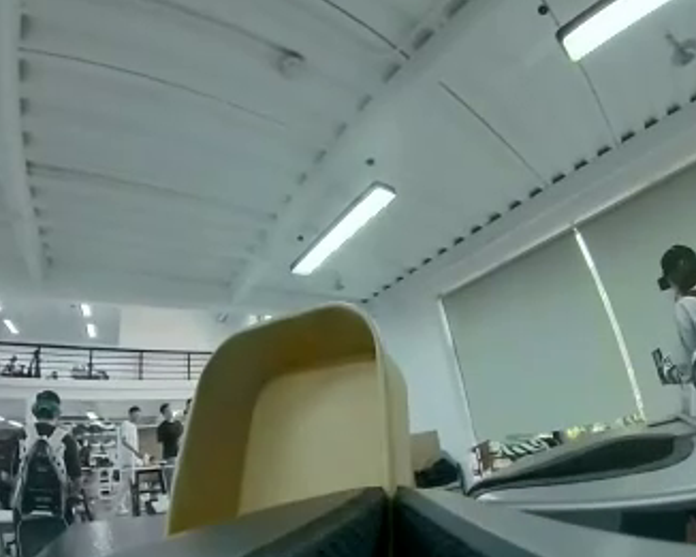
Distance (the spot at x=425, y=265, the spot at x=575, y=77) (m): 2.6
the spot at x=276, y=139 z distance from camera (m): 2.2
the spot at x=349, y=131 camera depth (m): 2.2
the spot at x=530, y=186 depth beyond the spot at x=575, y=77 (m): 1.1
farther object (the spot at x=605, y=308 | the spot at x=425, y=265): spot at x=425, y=265
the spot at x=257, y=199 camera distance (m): 2.7
